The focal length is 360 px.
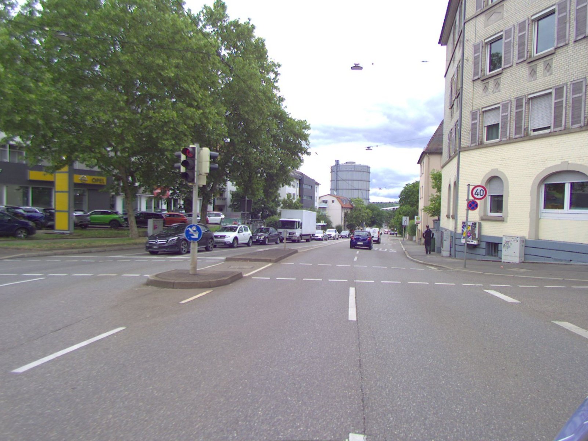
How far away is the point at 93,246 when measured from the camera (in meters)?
20.4

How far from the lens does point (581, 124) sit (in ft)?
41.5

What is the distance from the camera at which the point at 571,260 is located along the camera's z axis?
13.0 metres

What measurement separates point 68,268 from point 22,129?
8.51 m

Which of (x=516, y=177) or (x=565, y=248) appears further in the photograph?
(x=516, y=177)

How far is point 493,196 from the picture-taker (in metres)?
16.6

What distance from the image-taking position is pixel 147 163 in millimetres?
24441

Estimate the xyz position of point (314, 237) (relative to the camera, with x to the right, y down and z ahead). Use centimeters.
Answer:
(277, 212, 4747)

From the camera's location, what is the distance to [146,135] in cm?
2212

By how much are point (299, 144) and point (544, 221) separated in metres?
22.1

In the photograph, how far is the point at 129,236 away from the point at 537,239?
77.9 ft

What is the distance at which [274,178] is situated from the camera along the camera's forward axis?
33.1 m

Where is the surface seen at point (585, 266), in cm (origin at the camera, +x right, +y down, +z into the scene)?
(964, 145, 1174)

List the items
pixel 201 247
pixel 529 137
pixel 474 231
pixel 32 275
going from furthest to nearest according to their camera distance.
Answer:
pixel 201 247 > pixel 474 231 > pixel 529 137 > pixel 32 275

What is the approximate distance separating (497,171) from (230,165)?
1961cm

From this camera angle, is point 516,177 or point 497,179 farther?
point 497,179

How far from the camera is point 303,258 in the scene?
15980 millimetres

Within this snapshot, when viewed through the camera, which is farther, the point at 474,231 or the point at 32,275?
the point at 474,231

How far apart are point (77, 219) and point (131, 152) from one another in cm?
869

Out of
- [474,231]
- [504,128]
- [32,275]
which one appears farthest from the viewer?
[474,231]

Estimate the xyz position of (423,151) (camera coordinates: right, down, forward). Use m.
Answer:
(14.72, -7.59, 40.94)

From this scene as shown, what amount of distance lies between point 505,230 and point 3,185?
1427 inches

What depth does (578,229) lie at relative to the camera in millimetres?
12990
